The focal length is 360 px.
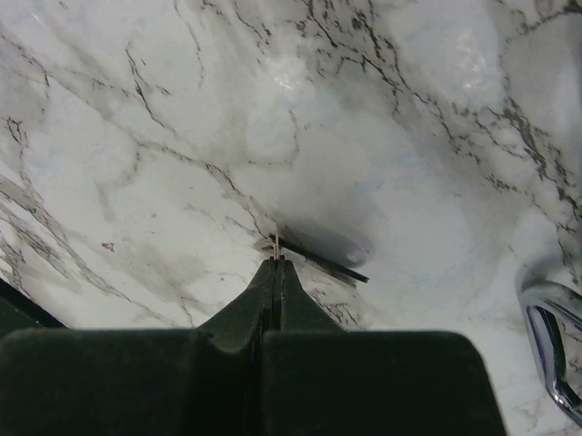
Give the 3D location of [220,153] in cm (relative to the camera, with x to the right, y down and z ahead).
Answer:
(-2.9, -2.7, 14.2)

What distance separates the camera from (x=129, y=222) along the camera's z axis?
7.00 inches

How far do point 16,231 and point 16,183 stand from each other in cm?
4.0

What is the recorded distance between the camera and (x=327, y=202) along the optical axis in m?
0.148

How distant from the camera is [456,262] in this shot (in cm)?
15.5

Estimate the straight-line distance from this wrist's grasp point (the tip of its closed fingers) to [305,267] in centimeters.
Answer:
2.8

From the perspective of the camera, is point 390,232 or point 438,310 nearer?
point 390,232

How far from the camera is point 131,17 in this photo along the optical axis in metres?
0.115

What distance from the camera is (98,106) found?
0.139m

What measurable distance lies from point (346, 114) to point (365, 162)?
0.020m

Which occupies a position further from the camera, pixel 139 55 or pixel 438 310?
pixel 438 310

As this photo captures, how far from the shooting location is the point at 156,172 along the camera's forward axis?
0.505 ft

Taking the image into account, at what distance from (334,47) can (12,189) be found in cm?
17.3

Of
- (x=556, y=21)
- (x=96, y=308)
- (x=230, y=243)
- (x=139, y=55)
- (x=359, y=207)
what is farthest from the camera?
(x=96, y=308)

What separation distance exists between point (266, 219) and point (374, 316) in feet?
0.265

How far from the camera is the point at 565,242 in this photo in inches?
5.45

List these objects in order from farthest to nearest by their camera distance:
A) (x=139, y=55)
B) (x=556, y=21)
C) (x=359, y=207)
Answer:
1. (x=359, y=207)
2. (x=139, y=55)
3. (x=556, y=21)

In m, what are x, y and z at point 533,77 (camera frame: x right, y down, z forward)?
(0.071, -0.042, 0.105)

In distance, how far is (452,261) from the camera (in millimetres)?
155

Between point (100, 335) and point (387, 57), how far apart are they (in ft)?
0.353

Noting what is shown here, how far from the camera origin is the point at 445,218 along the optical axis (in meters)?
0.142

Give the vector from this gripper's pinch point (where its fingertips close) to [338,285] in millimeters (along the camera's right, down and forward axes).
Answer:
(29, 13, 29)

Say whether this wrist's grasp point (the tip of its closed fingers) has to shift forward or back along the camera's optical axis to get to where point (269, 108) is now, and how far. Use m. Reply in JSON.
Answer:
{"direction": "back", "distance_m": 0.023}

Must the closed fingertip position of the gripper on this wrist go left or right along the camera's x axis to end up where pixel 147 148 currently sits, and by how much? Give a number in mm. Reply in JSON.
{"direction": "left", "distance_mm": 54}

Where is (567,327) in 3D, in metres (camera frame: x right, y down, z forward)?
(0.130, 0.051, 0.167)

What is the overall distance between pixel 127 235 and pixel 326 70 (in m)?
0.132
